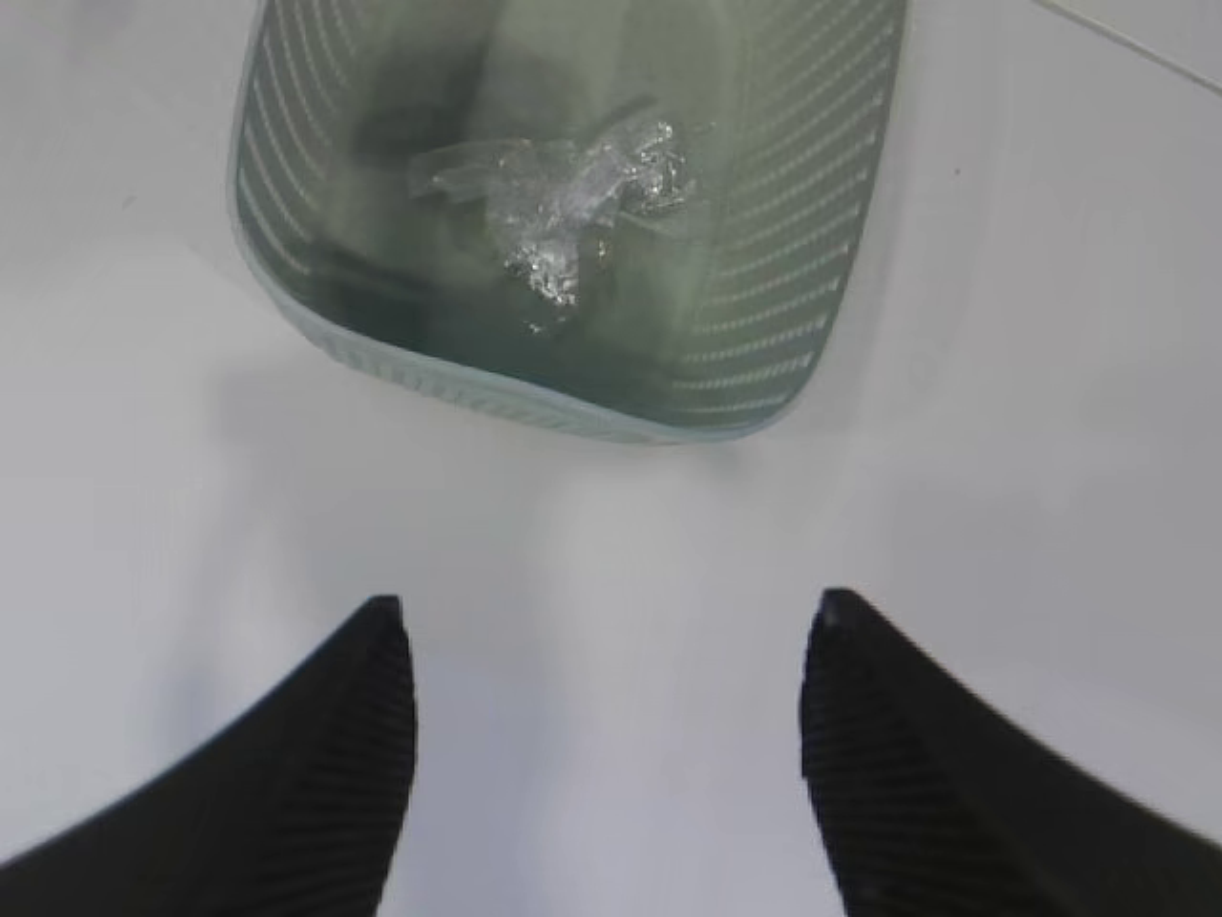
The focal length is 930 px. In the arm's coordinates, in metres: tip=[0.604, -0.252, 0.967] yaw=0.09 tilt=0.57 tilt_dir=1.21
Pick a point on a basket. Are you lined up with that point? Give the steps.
Basket: at (764, 365)
Where the gripper would land: (439, 549)
Offset right in the image ≈ 0.084 m
Offset up in the image ≈ 0.053 m
Image right, in the arm's axes = (cos(yaw), sin(yaw)) = (cos(0.09), sin(0.09)) = (0.996, 0.090)
Image up, in the arm's axes = (-sin(yaw), cos(yaw)) = (-0.090, 0.996)
Move = offset right × image right + offset up × image up = 0.084 × (0.996, 0.090) + 0.053 × (-0.090, 0.996) = (0.079, 0.060) m
Target = tip + move = (0.604, -0.252) + (0.079, 0.060) = (0.683, -0.192) m
Distance to move = √(0.079² + 0.060²) = 0.099 m
Lined up (within 0.02 m)? 0.099 ≥ 0.02, so no
